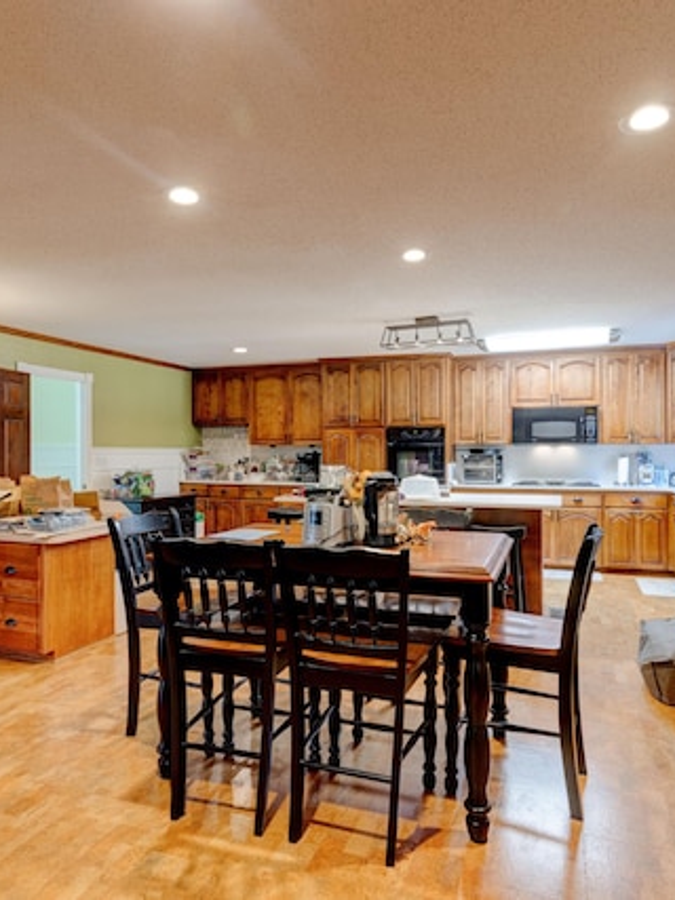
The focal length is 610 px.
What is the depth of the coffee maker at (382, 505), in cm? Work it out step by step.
Edge pixels: (380, 472), (380, 547)
Physical size ≈ 31.0 cm
Apparent size = 547 - 472 = 75 px
Depth = focal length × physical size / apparent size = 610 × 31.0 / 75 = 252.1 cm
